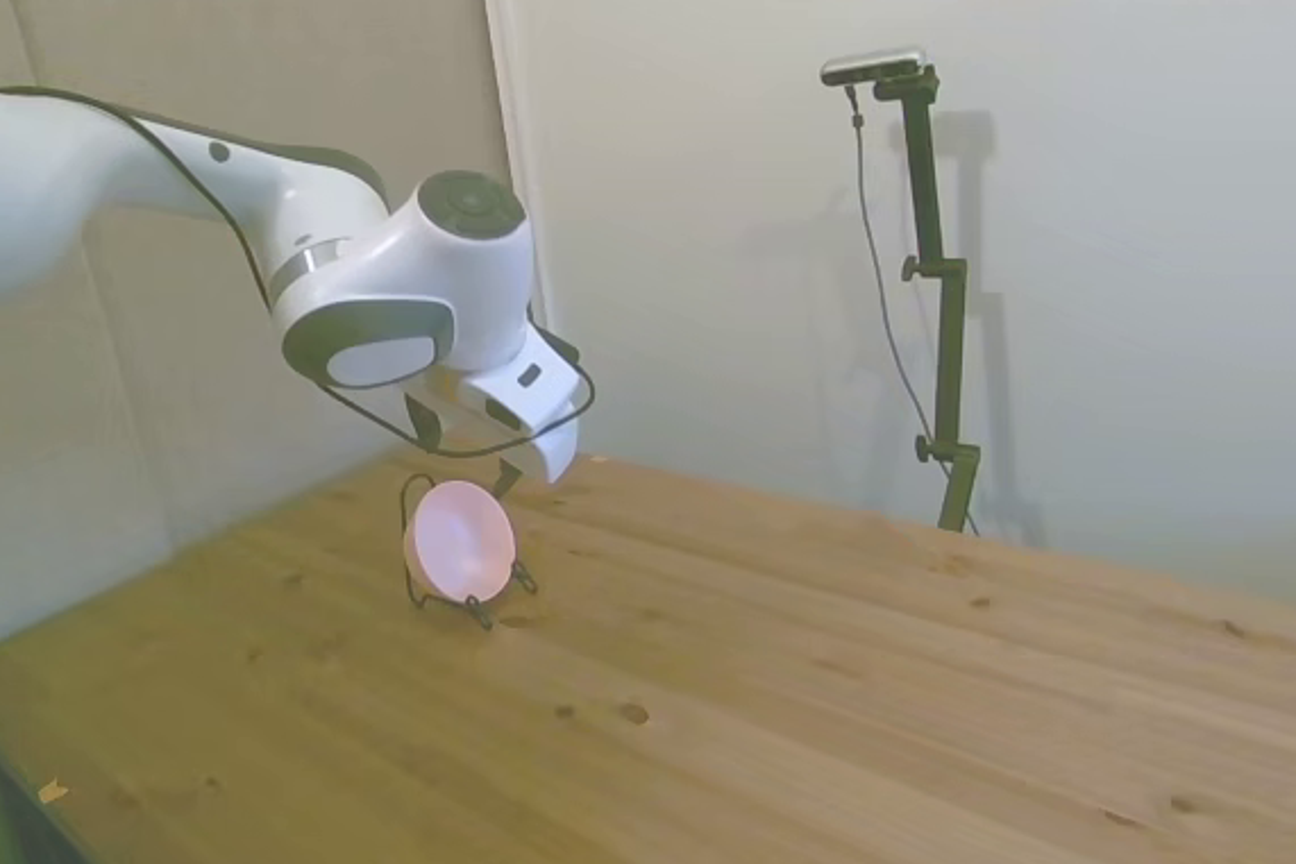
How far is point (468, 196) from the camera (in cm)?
57.2
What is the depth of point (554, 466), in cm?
69.8
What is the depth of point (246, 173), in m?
0.585
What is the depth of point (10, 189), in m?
0.412
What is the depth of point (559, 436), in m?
0.687
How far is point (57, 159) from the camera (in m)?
0.438
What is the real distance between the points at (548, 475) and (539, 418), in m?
0.070
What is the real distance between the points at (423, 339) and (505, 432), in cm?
16.0
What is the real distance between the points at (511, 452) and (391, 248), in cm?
23.2
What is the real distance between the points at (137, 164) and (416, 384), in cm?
29.1
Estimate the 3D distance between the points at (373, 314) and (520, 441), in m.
0.198
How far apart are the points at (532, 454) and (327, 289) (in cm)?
22.9
